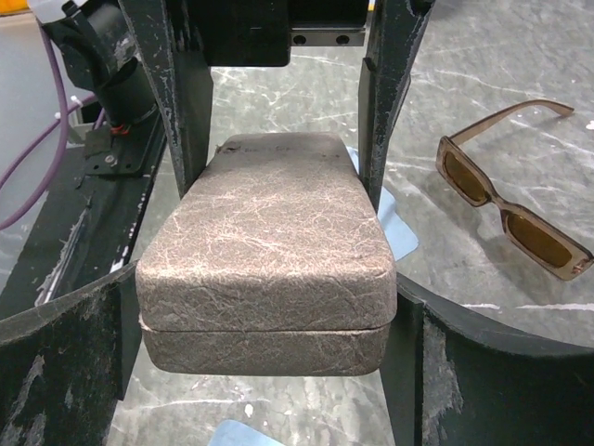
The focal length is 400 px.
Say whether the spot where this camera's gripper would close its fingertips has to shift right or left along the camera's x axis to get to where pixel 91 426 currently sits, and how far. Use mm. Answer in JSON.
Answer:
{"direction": "left", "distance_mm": 37}

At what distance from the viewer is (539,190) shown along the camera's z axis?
14.23 inches

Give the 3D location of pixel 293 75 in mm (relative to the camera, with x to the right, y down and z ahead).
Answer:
(-5, -180, 492)

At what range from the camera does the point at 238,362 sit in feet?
0.328

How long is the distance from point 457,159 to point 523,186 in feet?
0.236

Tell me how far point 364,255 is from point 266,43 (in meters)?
0.125

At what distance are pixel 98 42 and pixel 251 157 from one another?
0.286 metres

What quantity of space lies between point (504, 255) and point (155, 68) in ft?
0.989

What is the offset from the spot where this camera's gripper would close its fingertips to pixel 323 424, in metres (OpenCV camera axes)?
(0.033, 0.122, 0.133)

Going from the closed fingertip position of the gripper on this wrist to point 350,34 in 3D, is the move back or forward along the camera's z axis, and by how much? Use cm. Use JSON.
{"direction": "forward", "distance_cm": 3.5}

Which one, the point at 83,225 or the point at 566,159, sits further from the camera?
the point at 83,225

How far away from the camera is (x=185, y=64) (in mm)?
151

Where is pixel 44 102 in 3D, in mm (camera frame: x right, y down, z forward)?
(-349, -166, 530)

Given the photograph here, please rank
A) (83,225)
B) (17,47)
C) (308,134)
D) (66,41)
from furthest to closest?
1. (17,47)
2. (83,225)
3. (66,41)
4. (308,134)

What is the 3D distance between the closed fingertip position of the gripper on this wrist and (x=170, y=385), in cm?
21.1

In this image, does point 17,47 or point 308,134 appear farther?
point 17,47

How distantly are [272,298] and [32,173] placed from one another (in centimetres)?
48.3

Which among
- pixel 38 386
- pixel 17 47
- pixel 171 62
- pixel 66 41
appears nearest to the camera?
pixel 38 386

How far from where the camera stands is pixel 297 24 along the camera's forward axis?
179 millimetres

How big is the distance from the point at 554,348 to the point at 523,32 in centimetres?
52.2

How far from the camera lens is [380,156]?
150 millimetres

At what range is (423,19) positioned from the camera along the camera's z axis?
5.19 inches

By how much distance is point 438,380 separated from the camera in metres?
0.086

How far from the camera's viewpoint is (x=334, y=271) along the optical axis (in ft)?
0.306

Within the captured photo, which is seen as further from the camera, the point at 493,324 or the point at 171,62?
the point at 171,62

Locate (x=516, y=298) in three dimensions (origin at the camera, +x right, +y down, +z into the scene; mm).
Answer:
(165, 57, 313)

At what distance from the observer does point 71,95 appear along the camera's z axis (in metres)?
0.525
